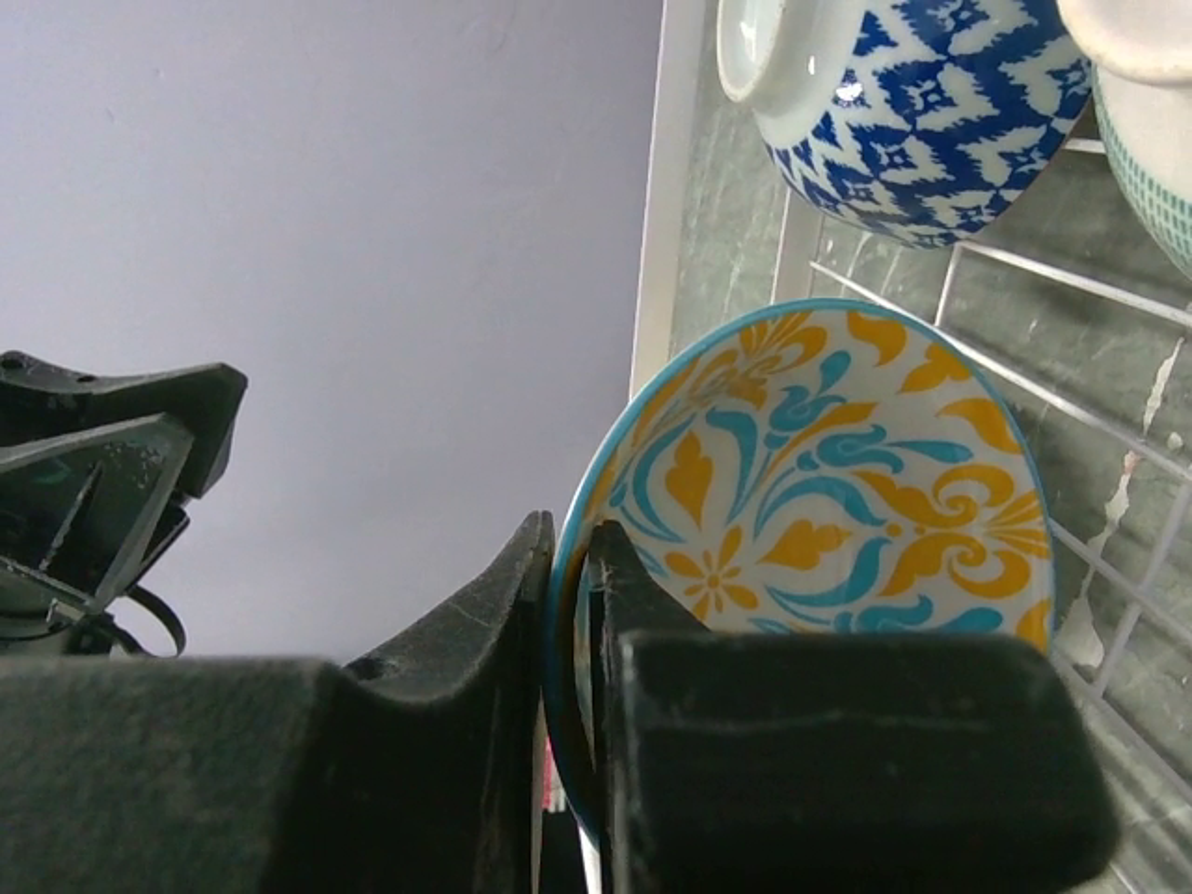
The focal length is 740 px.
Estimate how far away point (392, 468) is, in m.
0.727
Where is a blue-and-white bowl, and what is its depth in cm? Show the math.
Position in the image: (907, 116)
Edges: (758, 123), (1071, 123)
Apparent size = 1071 - 758 = 313 px
Actual size ≈ 7.3 cm
Distance from the camera = focal length · actual size / apparent size = 740 · 7.3 / 313 = 17.3 cm
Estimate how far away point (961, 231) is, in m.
0.184
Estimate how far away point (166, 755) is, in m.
0.031
